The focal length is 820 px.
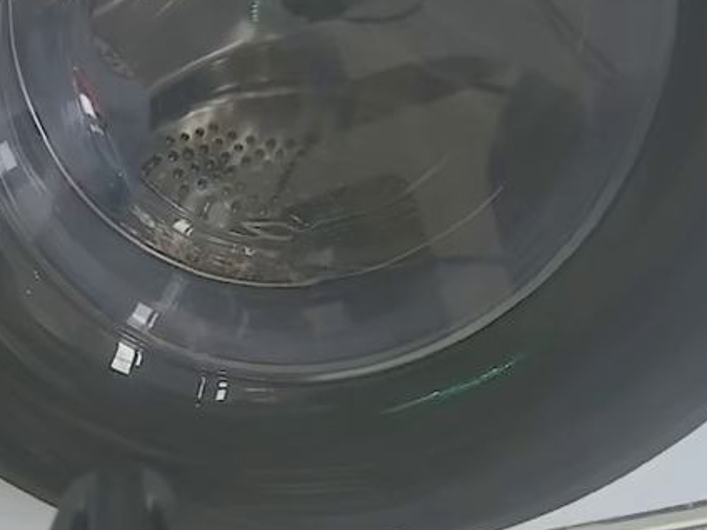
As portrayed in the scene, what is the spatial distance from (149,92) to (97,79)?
2.4 centimetres

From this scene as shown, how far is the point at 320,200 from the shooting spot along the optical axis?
1.258ft

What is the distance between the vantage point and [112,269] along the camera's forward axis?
1.269 feet

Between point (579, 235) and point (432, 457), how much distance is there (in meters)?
0.116

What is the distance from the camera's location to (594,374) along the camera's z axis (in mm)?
379

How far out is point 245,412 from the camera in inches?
14.96

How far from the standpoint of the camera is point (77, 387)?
1.175 feet

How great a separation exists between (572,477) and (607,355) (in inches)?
2.30

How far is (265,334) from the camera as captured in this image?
39.6 cm

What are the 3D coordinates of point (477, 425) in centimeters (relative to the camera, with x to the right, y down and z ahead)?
(5.5, 7.4, 38.5)

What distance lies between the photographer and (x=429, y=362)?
1.254 ft

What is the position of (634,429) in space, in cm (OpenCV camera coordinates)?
(11.9, 7.3, 38.5)

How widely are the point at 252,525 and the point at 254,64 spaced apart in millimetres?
217

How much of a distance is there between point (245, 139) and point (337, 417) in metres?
0.135

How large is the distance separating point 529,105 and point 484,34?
0.034 meters

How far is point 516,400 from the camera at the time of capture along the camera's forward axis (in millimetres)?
383

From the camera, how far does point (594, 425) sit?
38.5 cm

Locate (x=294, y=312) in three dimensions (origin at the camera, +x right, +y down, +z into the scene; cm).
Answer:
(-2.8, 2.4, 40.1)
